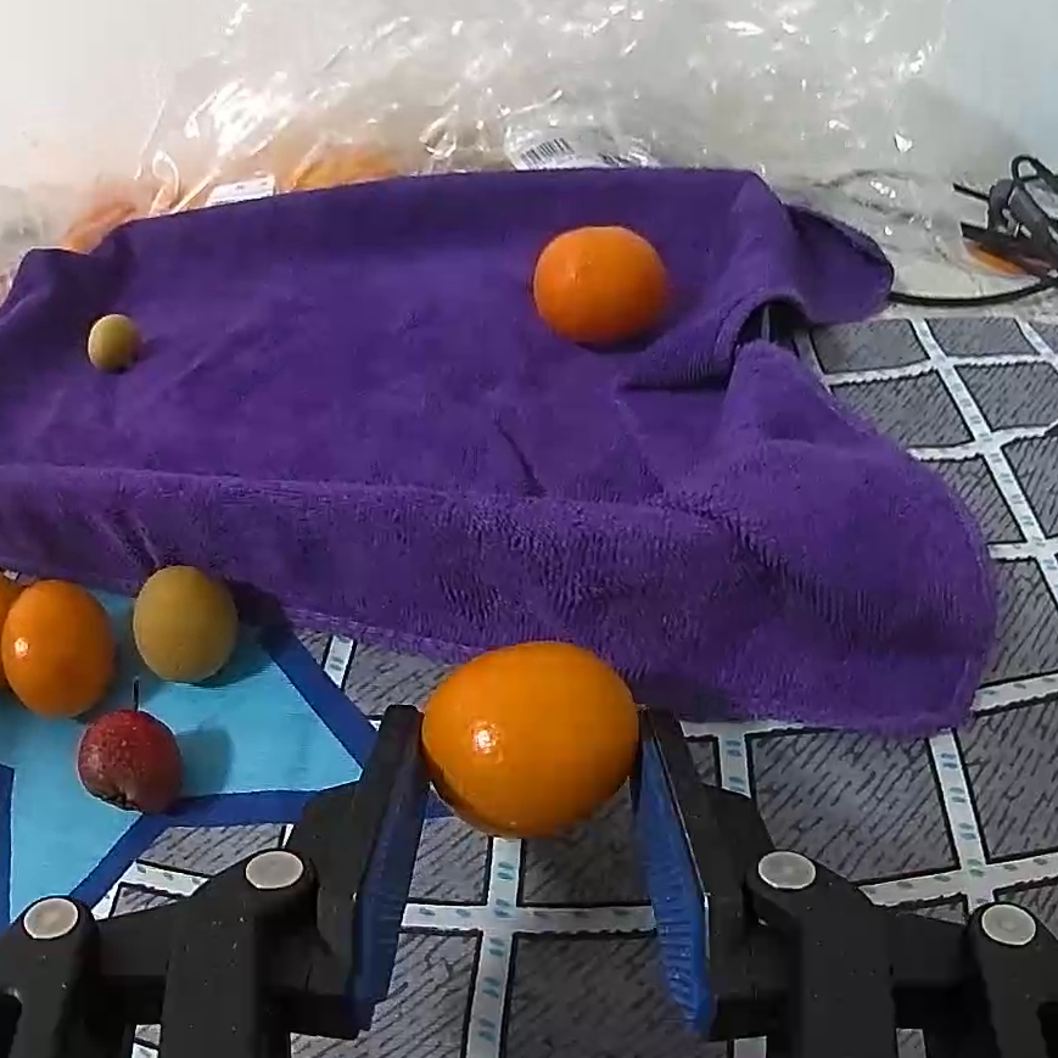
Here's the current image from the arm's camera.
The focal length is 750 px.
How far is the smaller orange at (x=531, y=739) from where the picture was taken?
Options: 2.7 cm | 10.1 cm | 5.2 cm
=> 10.1 cm
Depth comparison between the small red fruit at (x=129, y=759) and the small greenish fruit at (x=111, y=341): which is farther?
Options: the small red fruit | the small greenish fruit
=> the small greenish fruit
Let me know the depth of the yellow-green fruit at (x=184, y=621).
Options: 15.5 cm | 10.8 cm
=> 15.5 cm
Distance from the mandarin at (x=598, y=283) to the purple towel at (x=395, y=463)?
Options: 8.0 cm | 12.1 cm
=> 8.0 cm
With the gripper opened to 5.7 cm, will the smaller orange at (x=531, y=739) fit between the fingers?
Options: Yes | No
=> Yes
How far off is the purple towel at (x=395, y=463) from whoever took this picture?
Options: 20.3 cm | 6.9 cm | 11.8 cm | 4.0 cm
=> 20.3 cm
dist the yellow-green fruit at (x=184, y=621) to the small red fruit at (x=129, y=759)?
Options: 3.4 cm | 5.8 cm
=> 3.4 cm
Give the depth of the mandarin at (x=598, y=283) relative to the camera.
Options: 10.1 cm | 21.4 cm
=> 21.4 cm
